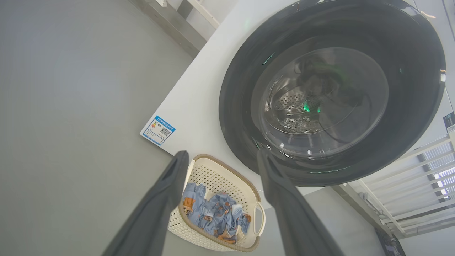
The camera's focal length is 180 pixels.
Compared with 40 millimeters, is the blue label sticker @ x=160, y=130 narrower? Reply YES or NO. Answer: NO.
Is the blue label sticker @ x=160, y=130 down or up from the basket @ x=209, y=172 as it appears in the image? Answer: up
